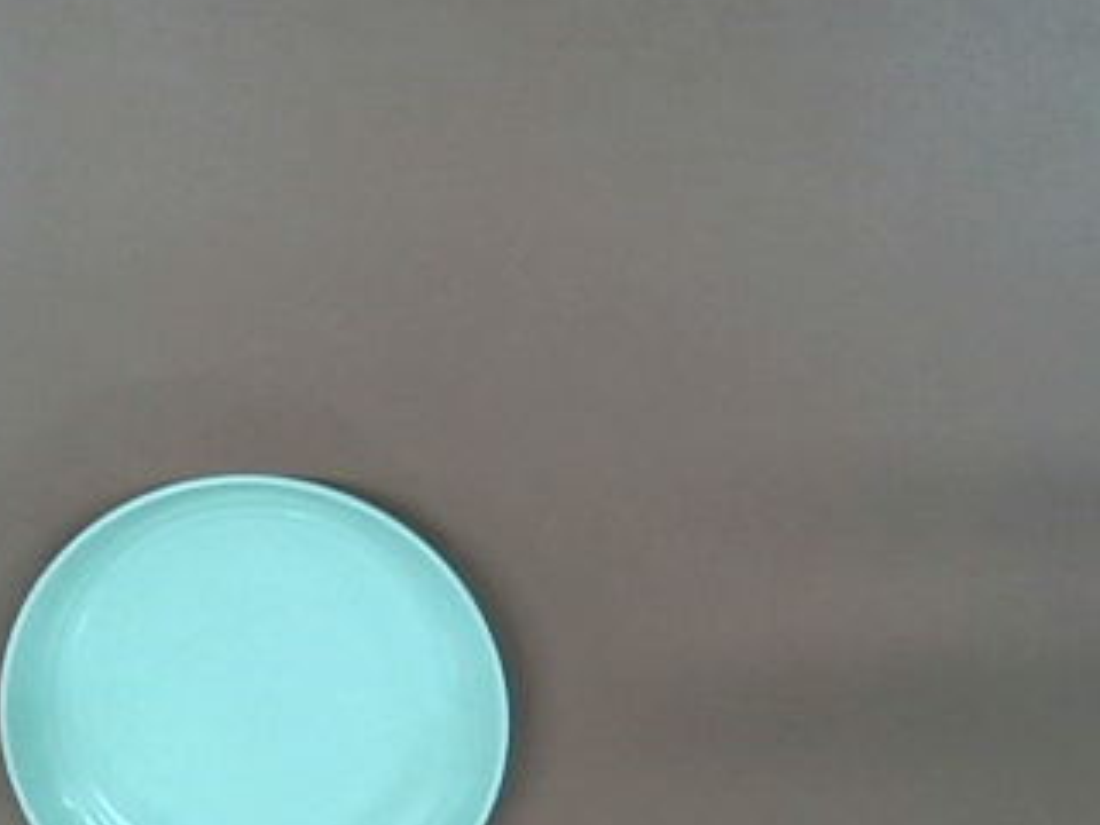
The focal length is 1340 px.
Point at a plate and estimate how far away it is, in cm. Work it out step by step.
Position in the image: (252, 709)
Edges: (1, 715), (507, 715)
Apparent size = 507 - 1 = 506 px
Physical size ≈ 19.8 cm
Distance from the camera = focal length * physical size / apparent size = 1340 * 19.8 / 506 = 52.4 cm
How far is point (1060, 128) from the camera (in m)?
0.495
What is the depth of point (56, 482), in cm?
52.2
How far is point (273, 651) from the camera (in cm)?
53.3
